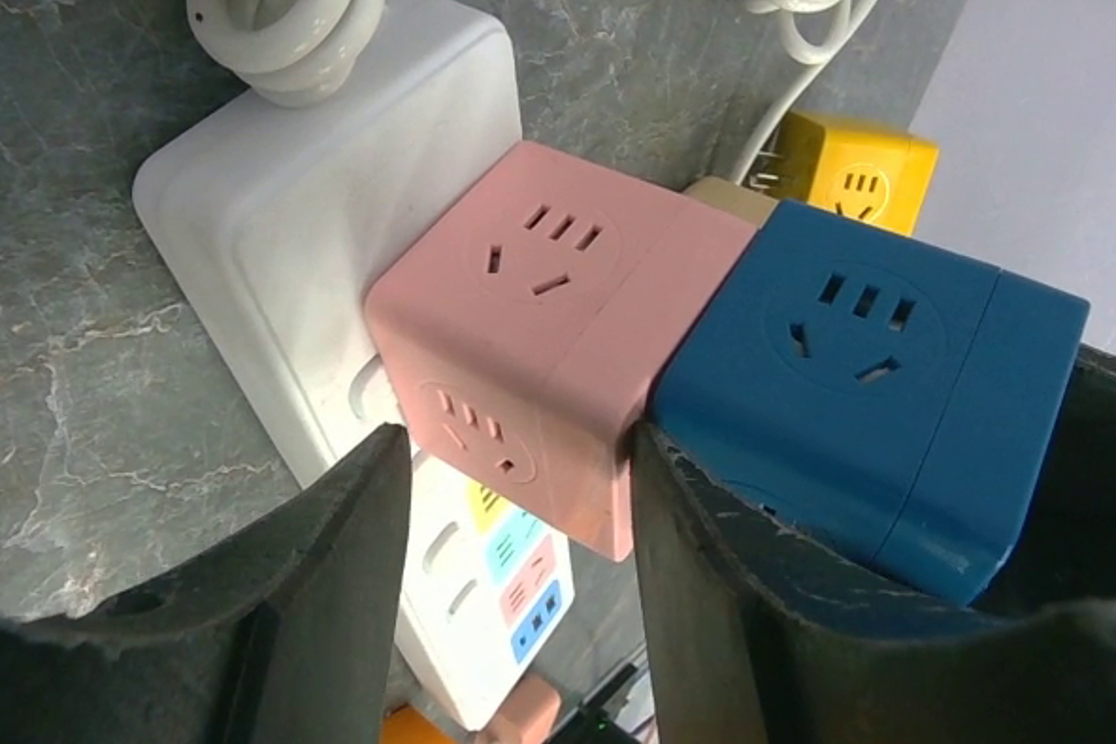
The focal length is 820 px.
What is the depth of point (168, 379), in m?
0.172
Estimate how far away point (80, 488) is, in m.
0.165
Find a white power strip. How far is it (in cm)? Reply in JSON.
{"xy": [287, 196], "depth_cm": 13.9}
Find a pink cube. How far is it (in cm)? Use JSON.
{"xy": [532, 309], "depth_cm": 14.8}
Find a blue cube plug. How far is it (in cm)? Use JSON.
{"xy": [864, 381], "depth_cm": 12.8}
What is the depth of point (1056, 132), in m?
0.747
